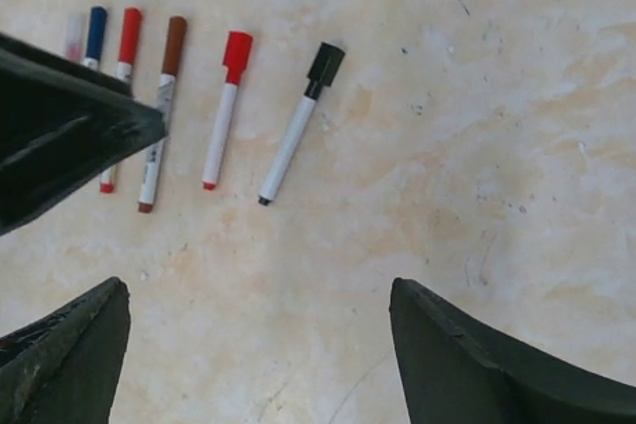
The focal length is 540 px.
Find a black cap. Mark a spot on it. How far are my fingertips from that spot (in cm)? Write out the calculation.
Where the fingertips would meet: at (262, 286), depth ≈ 14.9 cm
Black cap: at (329, 57), depth ≈ 31.8 cm
Ahead = object depth - fingertip depth = 31.8 - 14.9 = 16.9 cm
Right of the fingertips ≈ 3.5 cm
Down from the fingertips ≈ -11.2 cm
Straight-line distance = sqrt(ahead^2 + right^2 + down^2) = sqrt(16.9^2 + 3.5^2 + (-11.2)^2) = 20.6 cm
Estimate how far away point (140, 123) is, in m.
0.225
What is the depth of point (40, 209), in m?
0.205
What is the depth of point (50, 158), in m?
0.206
